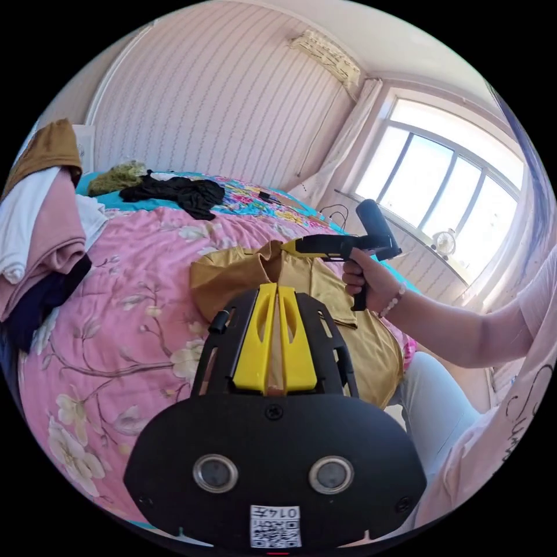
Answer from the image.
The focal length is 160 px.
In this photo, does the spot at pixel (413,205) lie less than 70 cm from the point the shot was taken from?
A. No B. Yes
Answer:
A.
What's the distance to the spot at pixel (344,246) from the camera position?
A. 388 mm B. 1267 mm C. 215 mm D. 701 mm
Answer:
C.
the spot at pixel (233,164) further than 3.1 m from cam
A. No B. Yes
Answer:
A.
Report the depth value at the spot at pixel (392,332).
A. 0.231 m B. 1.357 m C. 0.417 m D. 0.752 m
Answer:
C.
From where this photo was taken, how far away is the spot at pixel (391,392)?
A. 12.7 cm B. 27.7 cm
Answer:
B.
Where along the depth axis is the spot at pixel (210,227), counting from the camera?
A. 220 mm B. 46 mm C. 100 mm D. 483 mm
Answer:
D.
